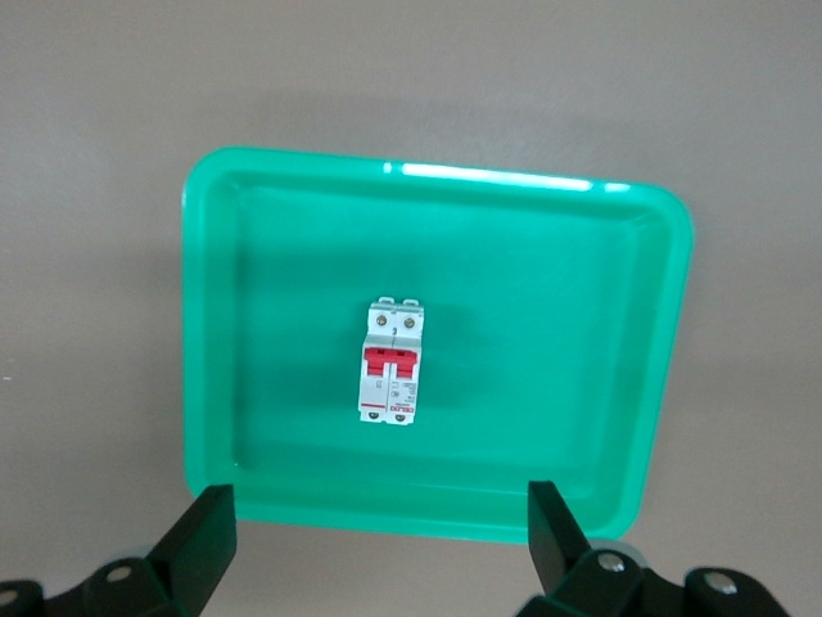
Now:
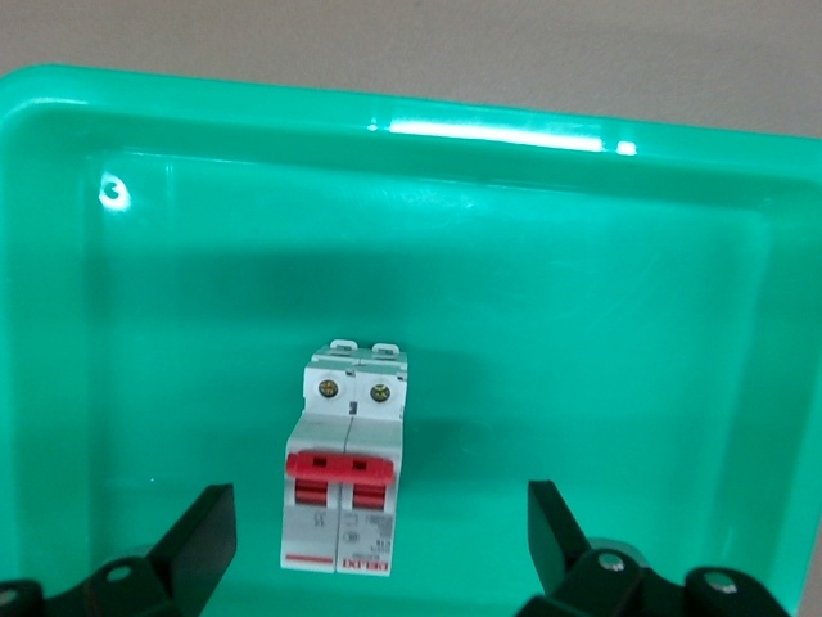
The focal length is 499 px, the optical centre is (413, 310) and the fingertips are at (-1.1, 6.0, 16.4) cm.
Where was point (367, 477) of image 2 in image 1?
[404, 360]
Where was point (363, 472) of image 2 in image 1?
[402, 357]
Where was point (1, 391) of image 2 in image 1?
[198, 324]
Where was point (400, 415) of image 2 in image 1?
[419, 335]
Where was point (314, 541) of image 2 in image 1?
[375, 396]
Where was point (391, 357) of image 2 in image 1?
[414, 306]
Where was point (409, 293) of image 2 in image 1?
[424, 270]
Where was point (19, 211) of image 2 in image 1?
[208, 224]
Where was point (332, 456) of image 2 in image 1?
[386, 350]
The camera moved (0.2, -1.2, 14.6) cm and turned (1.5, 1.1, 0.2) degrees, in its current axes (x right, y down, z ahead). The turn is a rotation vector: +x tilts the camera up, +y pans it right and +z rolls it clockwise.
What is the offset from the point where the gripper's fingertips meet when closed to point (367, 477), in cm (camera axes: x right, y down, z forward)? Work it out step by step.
Match in image 1: (404, 360)
Lens distortion: small
Without the rotation = (404, 360) rotated by (-1.5, -1.1, -0.2) degrees = (395, 373)
Disparity in y = 373 - 477 = -104 px
Pixels from centre = 373 - 310 = 63 px
Depth = (focal length · move down - pixels from centre · move ahead) / disparity = (499 · (-1.2) - 63 · 14.6) / (-104) = (-598.8 - 919.8) / (-104) = -1518.6 / (-104) = 14.6 cm
Right of the camera = (x - centre x) · depth / focal length = (367 - 413) · 14.6 / 499 = -1.3 cm
Down from the camera = (y - centre y) · depth / focal length = (477 - 310) · 14.6 / 499 = 4.9 cm
From the fingertips = (right, down, depth) - fingertips = (-1.3, 4.9, 14.6) - (-1.1, 6.0, 16.4) = (-0.2, -1.1, -1.8) cm
Between the fingers? maybe
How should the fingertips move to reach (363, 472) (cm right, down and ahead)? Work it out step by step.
Match in image 1: (402, 357)
Lens distortion: small
Without the rotation = (402, 357) rotated by (-1.5, -1.1, -0.2) degrees = (393, 370)
Disparity in y = 370 - 472 = -102 px
Pixels from centre = 370 - 310 = 60 px
Depth = (focal length · move down - pixels from centre · move ahead) / disparity = (499 · (-1.2) - 60 · 14.6) / (-102) = (-598.8 - 876) / (-102) = -1474.8 / (-102) = 14.5 cm
Right of the camera = (x - centre x) · depth / focal length = (363 - 413) · 14.5 / 499 = -1.5 cm
Down from the camera = (y - centre y) · depth / focal length = (472 - 310) · 14.5 / 499 = 4.7 cm
From the fingertips = (right, down, depth) - fingertips = (-1.5, 4.7, 14.5) - (-1.1, 6.0, 16.4) = (-0.4, -1.3, -1.9) cm
Between the fingers? maybe
